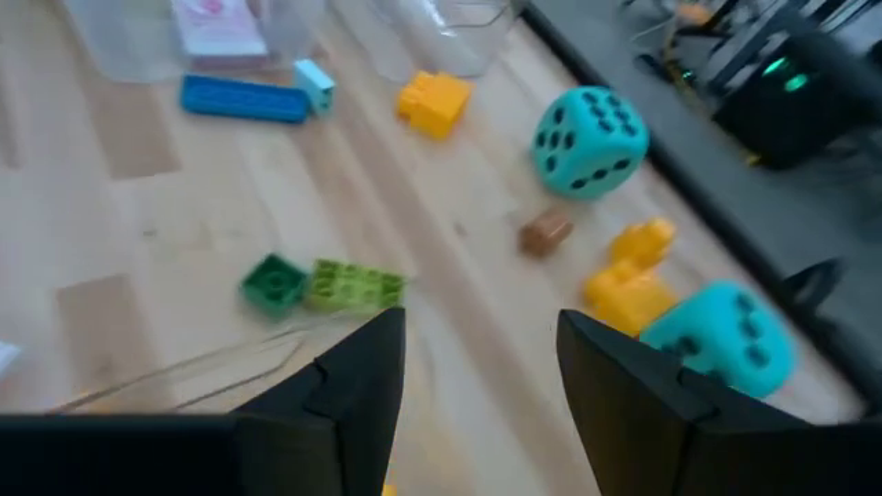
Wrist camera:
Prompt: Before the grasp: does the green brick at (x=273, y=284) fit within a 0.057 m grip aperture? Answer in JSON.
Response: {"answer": true}

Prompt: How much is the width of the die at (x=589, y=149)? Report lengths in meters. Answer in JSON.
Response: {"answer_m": 0.109}

